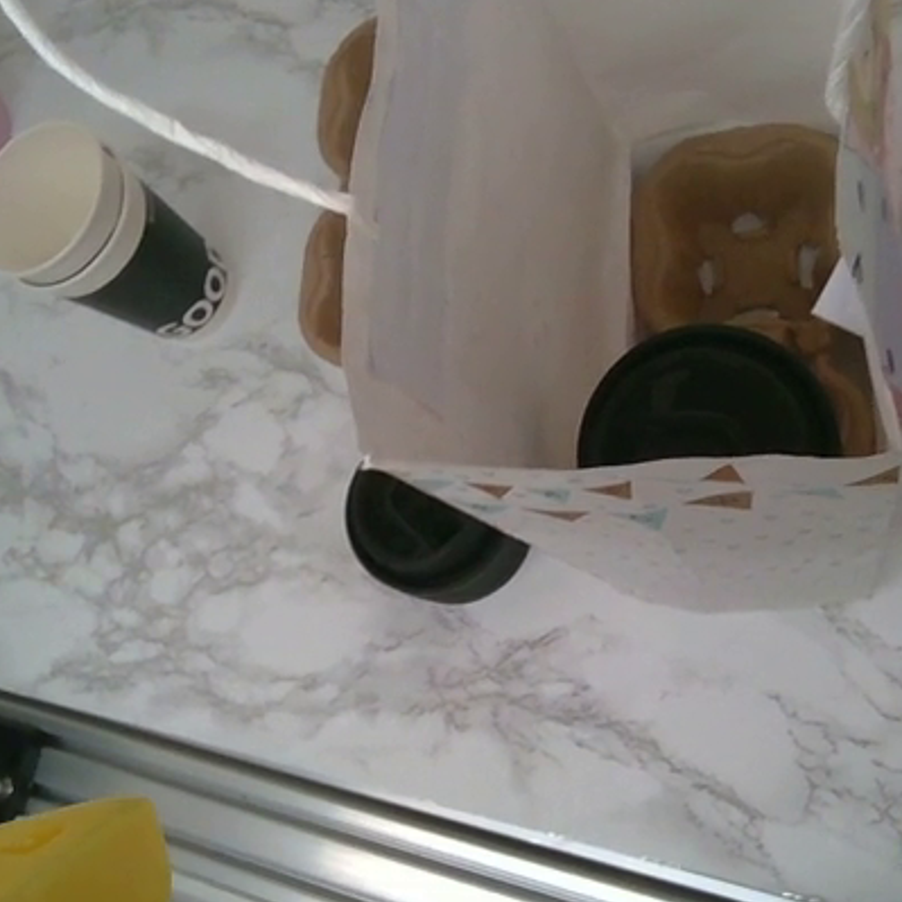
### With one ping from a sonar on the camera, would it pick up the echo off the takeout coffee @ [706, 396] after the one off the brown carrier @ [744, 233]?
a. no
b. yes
a. no

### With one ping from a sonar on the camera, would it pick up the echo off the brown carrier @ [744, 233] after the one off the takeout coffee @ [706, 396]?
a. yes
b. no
a. yes

